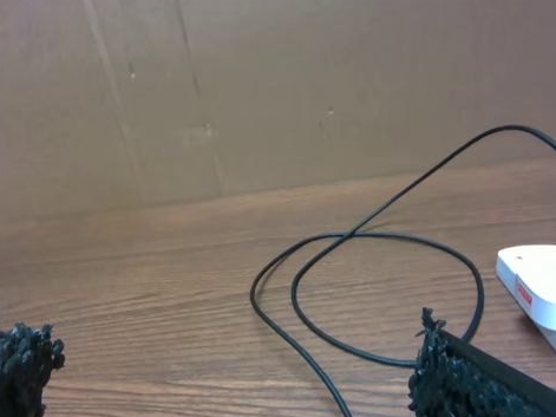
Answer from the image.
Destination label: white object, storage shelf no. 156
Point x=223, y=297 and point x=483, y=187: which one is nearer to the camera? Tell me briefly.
Point x=223, y=297, it seems.
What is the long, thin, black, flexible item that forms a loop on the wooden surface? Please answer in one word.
Cable
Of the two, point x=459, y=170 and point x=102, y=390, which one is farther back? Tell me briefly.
Point x=459, y=170 lies farther out.
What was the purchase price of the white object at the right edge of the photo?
The photo cannot show that.
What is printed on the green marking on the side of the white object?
The marking is red, not green.
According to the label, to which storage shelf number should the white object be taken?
The white object should be taken to storage shelf no. 156.
